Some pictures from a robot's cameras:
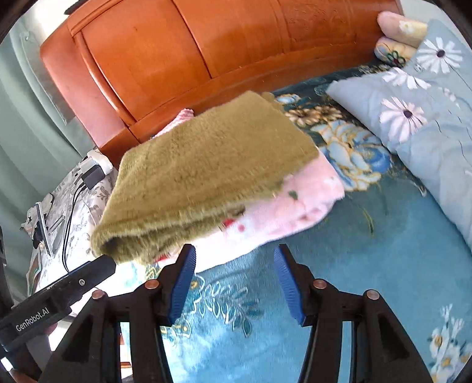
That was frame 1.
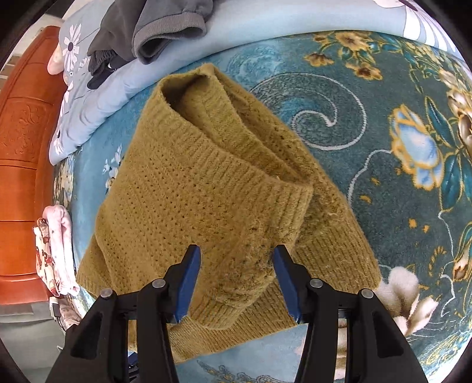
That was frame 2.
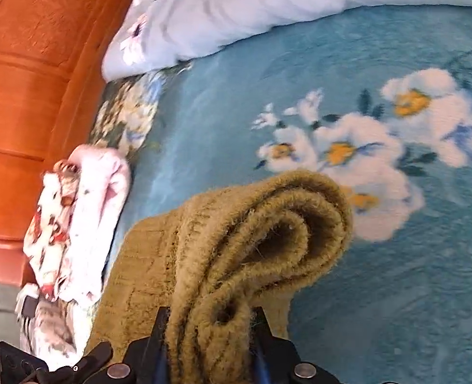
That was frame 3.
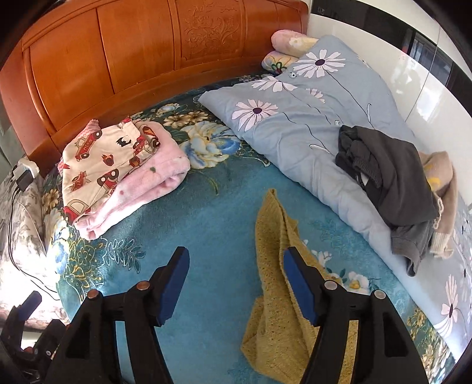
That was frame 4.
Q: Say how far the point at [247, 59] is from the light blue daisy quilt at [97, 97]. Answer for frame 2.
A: 13.3 inches.
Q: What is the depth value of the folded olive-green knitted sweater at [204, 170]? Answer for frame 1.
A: 7.8 inches.
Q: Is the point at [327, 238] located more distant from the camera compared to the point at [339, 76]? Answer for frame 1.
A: No.
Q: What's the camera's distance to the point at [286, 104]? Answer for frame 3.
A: 11.4 inches.
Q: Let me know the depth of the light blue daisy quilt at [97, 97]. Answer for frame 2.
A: 10.4 inches.
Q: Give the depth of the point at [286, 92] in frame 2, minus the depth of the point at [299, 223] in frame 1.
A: -4.2 inches.
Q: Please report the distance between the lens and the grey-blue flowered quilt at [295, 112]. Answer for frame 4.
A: 18.8 inches.
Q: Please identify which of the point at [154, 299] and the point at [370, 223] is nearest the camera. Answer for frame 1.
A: The point at [154, 299].
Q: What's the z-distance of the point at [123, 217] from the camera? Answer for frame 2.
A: 7.9 inches.
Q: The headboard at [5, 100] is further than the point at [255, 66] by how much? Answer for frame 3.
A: 12.3 inches.
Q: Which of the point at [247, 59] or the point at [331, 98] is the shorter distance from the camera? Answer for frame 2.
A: The point at [331, 98].
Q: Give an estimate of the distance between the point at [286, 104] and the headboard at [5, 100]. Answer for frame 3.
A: 32.5 inches.
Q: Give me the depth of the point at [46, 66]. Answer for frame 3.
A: 28.2 inches.
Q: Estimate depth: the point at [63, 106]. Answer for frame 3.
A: 30.9 inches.
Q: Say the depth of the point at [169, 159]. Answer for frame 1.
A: 9.2 inches.
